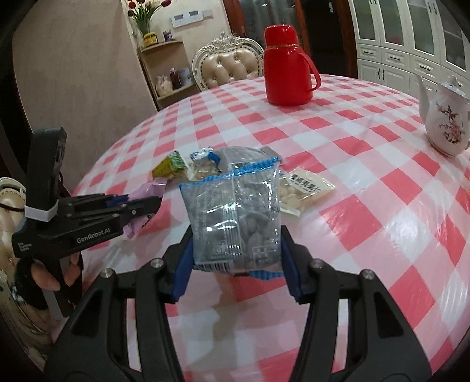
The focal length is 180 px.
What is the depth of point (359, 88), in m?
0.511
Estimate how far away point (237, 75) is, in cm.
111.7
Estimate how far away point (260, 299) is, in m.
0.131
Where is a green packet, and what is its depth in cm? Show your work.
Position in the image: (173, 163)
Edge pixels: (153, 178), (182, 158)
Apparent size = √((182 − 153)² + (178 − 158)²) = 35 px
Actual size ≈ 5.7 cm
Distance from the camera = focal length × actual size / apparent size = 180 × 5.7 / 35 = 29.3 cm
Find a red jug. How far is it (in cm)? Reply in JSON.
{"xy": [288, 66], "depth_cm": 37.4}
